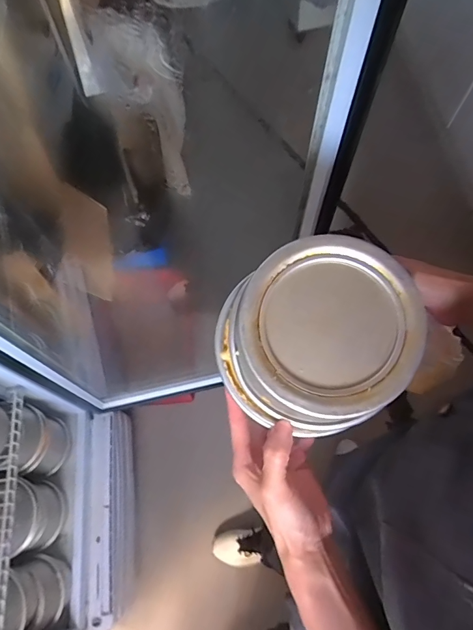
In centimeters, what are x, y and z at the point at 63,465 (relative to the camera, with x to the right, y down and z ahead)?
(-47.8, 41.5, 109.9)

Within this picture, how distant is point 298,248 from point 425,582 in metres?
0.244

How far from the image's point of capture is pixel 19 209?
1098 millimetres

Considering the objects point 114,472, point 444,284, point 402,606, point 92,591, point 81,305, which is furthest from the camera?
point 81,305

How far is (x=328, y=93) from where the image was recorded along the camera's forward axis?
40.8 centimetres

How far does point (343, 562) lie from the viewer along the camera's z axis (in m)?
0.433

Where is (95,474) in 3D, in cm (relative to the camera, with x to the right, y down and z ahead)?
(-41.2, 46.7, 116.2)

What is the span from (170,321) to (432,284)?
1327 millimetres

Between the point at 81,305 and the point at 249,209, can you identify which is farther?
the point at 249,209

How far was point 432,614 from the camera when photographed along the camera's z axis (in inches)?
9.33

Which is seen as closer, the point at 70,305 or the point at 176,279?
the point at 70,305

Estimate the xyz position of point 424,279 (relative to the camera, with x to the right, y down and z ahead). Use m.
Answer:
(0.180, -0.034, 0.381)

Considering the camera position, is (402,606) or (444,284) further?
(444,284)

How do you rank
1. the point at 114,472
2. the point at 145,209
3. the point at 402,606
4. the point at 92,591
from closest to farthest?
the point at 402,606
the point at 92,591
the point at 114,472
the point at 145,209

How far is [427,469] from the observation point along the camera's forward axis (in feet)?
1.090

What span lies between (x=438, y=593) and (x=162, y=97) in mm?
1768

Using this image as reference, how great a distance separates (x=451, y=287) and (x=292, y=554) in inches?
11.18

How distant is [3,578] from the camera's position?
72.0cm

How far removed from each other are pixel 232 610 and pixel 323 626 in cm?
139.6

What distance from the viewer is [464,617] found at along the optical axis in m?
0.221

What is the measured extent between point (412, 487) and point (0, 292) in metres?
0.797

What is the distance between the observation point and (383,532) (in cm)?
33.4

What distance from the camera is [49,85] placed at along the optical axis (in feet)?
4.484
